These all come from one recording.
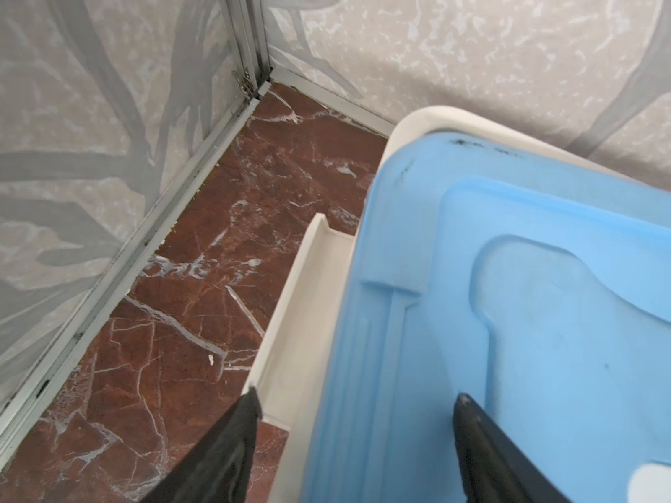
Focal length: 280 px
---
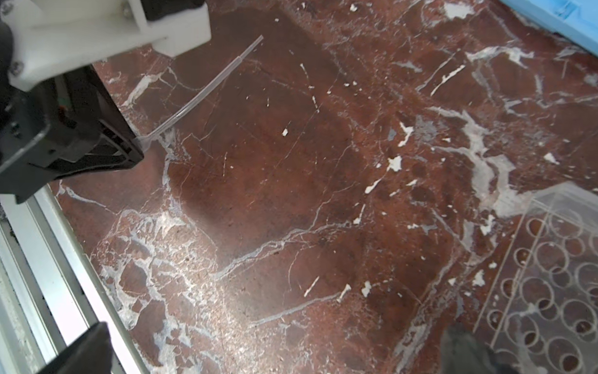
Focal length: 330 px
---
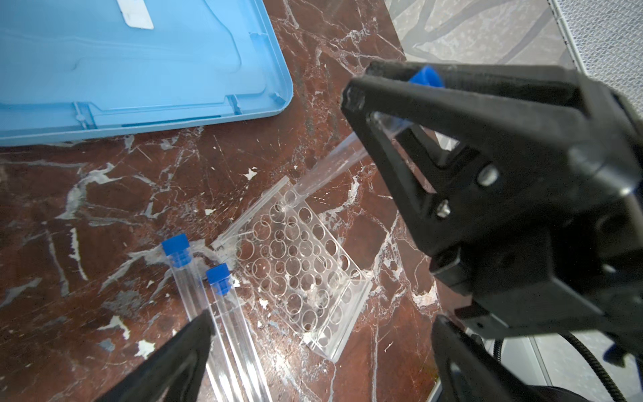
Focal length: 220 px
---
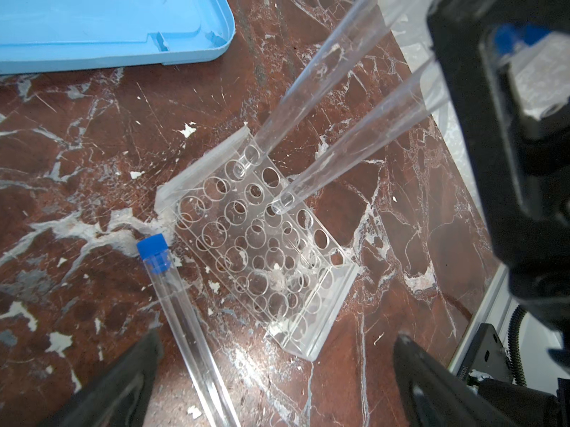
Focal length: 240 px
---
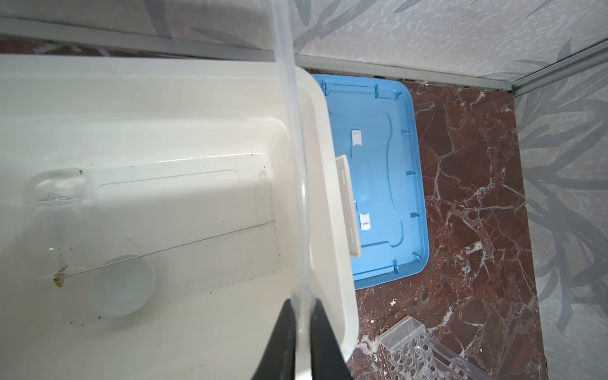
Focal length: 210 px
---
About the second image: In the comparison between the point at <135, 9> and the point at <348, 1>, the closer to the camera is the point at <135, 9>.
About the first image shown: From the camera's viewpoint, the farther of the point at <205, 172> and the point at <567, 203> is the point at <205, 172>.
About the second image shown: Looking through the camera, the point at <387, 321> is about 223 millimeters away.
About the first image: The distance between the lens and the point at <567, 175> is 114 millimeters.
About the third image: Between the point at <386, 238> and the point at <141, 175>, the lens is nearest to the point at <141, 175>.
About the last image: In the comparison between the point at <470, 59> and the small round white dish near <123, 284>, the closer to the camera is the small round white dish near <123, 284>.
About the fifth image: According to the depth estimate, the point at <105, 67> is 137 millimeters from the camera.
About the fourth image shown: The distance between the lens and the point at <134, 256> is 143 millimeters.
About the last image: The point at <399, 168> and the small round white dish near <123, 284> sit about 448 millimeters from each other.
